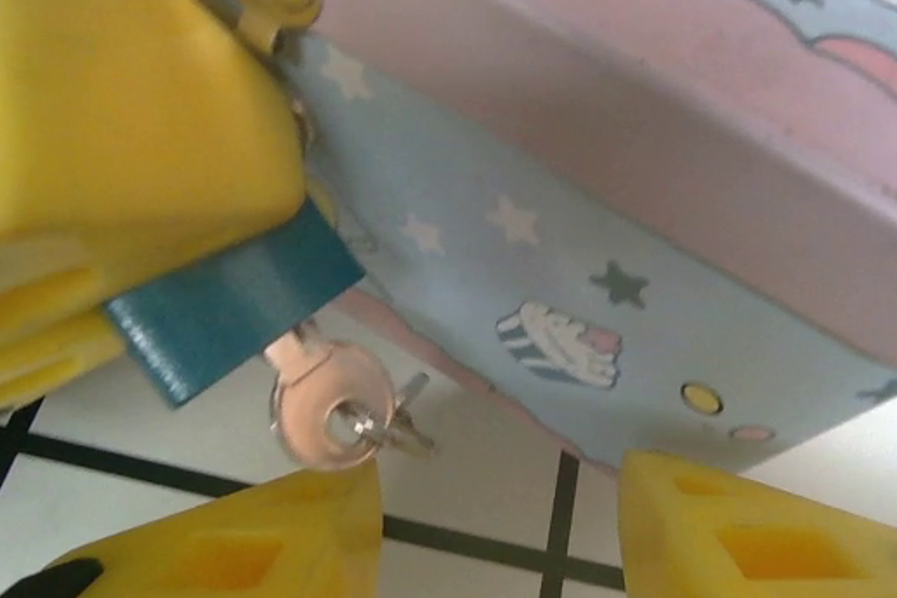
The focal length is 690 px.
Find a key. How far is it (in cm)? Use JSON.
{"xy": [327, 404], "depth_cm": 7.8}
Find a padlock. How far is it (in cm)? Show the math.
Location: (226, 309)
Opposite edges: (136, 359), (331, 230)
Apparent span = sqrt((331 - 136)**2 + (359 - 230)**2) = 234 px
True span ~ 2.4 cm
Depth = focal length * true span / apparent span = 690 * 2.4 / 234 = 7.1 cm
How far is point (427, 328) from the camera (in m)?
0.12
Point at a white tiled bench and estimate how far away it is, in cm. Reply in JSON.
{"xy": [451, 482], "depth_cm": 12.8}
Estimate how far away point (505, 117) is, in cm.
6.6
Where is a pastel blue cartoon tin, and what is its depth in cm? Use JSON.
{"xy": [625, 231], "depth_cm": 7.0}
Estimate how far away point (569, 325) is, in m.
0.09
